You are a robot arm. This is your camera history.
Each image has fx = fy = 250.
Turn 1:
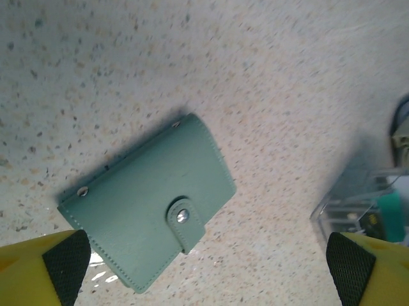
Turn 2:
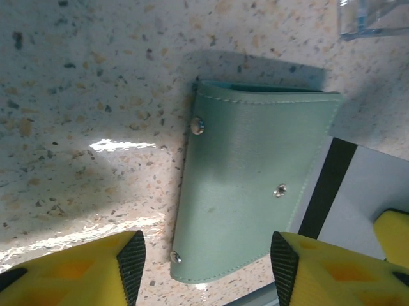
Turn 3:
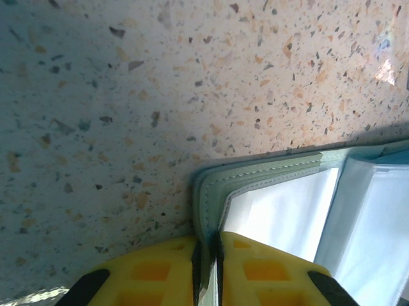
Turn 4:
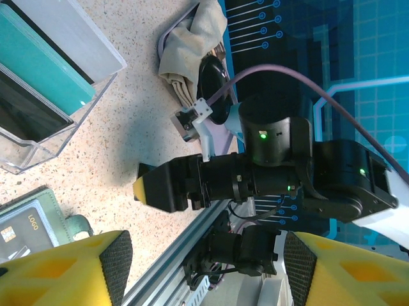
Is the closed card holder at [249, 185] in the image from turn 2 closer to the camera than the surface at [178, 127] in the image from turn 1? Yes
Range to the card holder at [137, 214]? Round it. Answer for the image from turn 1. Around 6 inches
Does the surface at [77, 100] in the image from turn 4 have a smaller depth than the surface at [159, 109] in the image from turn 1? No
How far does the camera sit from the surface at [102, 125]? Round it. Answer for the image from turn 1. Around 6 inches
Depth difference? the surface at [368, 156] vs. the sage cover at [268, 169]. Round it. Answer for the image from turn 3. Around 1 inch
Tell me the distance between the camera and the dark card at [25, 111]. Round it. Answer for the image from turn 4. Around 8 inches
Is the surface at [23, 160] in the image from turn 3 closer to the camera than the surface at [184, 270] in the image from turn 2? Yes
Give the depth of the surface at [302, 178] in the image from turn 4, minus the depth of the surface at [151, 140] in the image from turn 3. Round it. 7 inches
